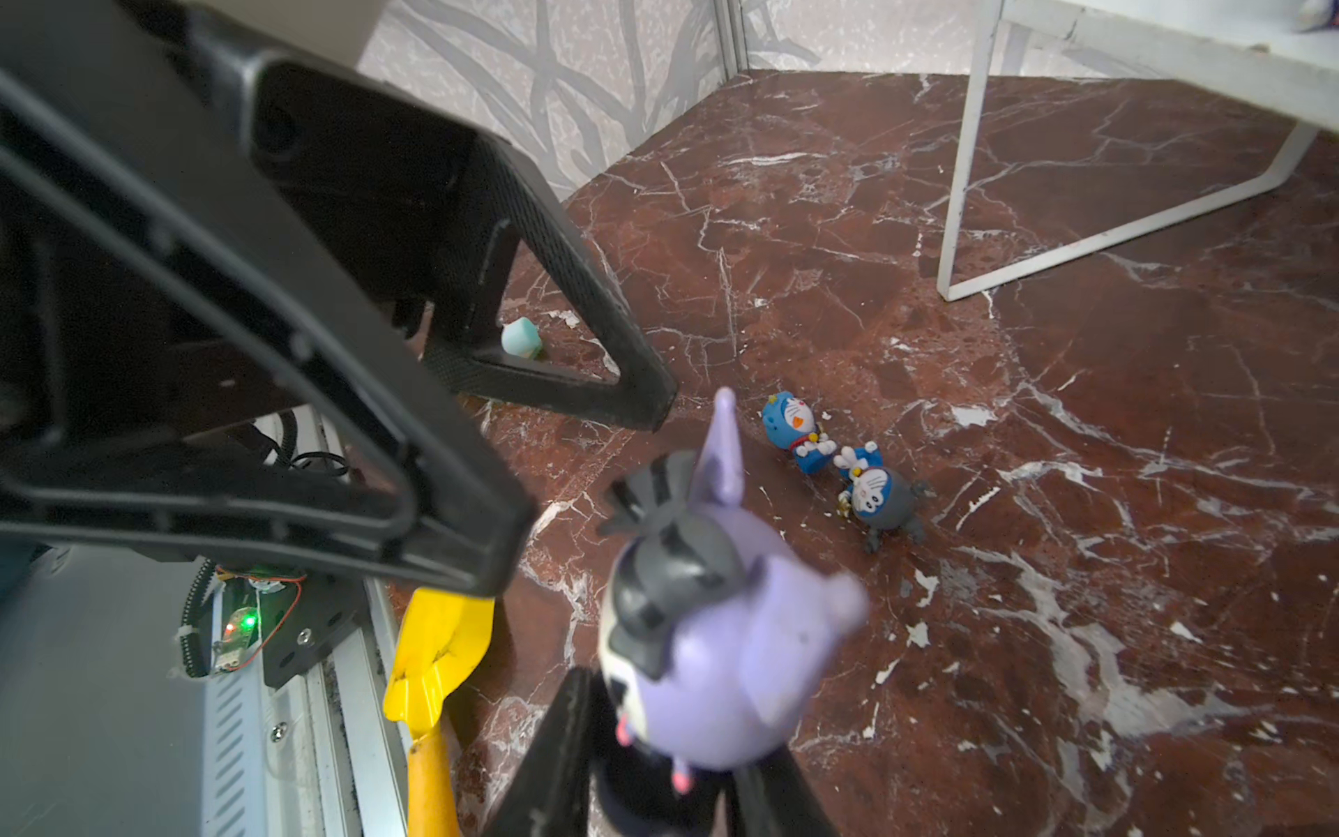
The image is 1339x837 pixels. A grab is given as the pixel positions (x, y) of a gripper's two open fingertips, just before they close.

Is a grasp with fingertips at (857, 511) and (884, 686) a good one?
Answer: No

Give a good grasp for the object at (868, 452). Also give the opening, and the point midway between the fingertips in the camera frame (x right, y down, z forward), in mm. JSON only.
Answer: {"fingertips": [[831, 525], [916, 481]], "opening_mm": 50, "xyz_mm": [118, 41, 251]}

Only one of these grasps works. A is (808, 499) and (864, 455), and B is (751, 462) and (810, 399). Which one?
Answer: B

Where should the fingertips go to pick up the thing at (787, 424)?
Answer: [[771, 468], [830, 414]]

